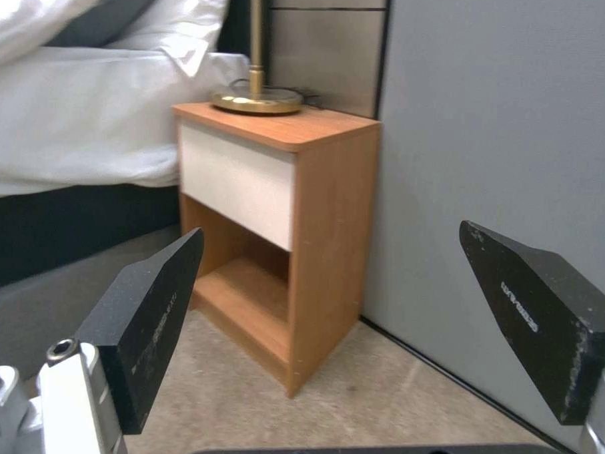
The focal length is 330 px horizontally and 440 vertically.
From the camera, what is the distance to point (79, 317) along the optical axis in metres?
0.836

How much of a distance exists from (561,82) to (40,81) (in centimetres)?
94.6

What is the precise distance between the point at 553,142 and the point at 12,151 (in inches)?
39.16

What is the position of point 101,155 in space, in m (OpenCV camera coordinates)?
(-0.441, -0.117, 0.717)

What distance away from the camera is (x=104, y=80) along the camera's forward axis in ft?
2.270

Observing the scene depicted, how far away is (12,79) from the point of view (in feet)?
1.872

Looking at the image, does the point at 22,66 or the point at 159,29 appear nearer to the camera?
the point at 22,66

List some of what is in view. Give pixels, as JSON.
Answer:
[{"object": "white drawer", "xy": [277, 211]}, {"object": "lamp", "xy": [257, 99]}, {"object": "grey padded wall panel", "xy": [505, 123]}]

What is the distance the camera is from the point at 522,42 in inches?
23.23

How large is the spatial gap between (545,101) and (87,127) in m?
0.902

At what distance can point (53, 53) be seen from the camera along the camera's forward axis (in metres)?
0.615

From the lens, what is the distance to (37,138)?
0.619m

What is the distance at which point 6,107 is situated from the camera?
0.573 meters

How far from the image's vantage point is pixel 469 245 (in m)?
0.124

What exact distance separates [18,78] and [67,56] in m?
0.089

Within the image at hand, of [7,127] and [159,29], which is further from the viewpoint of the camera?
[159,29]

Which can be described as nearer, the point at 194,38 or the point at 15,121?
the point at 15,121

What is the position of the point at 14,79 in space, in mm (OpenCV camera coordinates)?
(-505, -195, 573)
